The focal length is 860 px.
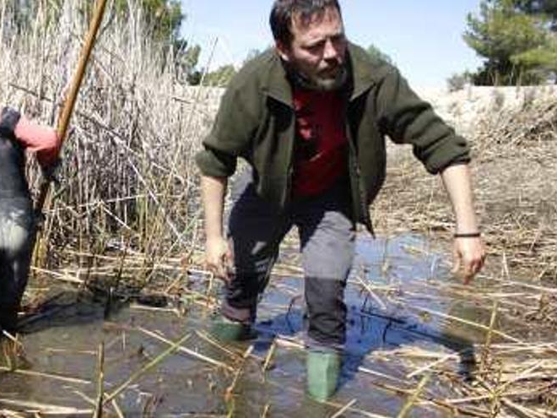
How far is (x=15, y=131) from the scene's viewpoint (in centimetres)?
355

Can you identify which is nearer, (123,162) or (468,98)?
(123,162)

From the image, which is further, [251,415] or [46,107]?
[46,107]

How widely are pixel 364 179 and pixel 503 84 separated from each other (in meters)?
27.0

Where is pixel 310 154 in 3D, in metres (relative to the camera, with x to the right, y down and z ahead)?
(0.13, -0.21, 3.42)

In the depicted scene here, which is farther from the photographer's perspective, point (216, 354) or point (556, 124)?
point (556, 124)

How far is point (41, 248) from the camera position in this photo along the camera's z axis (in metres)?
4.77

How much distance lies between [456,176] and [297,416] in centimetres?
105

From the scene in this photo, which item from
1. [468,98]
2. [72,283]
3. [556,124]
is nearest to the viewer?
[72,283]

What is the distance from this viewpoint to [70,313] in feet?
14.1

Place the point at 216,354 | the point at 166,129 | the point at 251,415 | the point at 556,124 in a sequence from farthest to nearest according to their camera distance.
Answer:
the point at 556,124 > the point at 166,129 > the point at 216,354 > the point at 251,415

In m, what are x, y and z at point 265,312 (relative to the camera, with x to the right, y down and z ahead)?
(-0.07, 0.56, 4.66)

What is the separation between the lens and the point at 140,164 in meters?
5.42

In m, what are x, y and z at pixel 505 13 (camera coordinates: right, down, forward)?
(8.82, -7.59, 33.96)

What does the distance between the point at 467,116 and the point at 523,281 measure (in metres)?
11.4

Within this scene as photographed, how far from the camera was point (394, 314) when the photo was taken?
4.75 meters

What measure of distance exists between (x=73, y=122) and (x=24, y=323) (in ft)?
4.68

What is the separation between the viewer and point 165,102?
19.2 ft

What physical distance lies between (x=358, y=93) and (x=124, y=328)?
5.63 feet

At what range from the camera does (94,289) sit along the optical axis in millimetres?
4609

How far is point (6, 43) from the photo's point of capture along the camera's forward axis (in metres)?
5.31

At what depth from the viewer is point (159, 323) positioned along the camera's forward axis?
4.23 meters

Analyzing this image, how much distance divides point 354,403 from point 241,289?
2.88 feet
